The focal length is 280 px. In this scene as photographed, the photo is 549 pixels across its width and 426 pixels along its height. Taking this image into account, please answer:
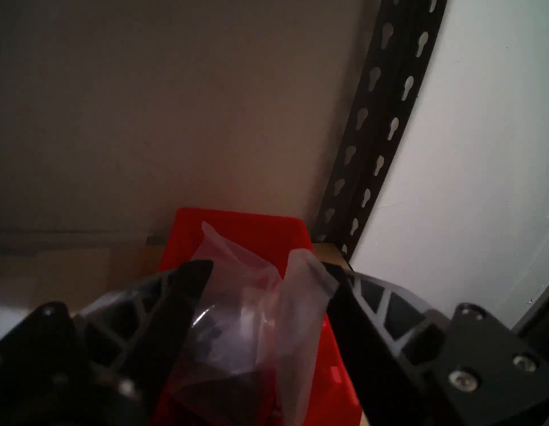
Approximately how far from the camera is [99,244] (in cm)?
27.5

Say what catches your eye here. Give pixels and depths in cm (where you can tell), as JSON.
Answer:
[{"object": "red case", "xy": [236, 231], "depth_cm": 21.7}, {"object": "clear plastic bag", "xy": [255, 305]}]

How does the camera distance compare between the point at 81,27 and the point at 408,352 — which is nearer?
the point at 408,352

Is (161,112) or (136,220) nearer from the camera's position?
(161,112)

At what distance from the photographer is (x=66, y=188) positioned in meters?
0.24

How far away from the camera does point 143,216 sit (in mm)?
281

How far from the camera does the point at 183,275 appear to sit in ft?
0.33

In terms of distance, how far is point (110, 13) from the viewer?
0.17 metres

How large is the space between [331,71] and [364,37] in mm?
42

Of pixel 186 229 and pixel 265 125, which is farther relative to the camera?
pixel 265 125

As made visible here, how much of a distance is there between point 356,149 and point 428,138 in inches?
4.35

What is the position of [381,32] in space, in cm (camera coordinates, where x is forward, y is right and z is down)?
(21.7, 9.4, -15.5)

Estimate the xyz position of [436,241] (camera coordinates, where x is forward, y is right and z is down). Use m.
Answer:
(0.435, 0.261, 0.048)

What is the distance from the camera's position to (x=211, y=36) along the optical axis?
20.1 cm

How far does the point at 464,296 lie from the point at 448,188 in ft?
1.18

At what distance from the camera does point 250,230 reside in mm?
220

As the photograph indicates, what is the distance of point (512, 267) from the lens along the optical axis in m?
0.59

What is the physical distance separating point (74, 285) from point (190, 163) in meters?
0.14
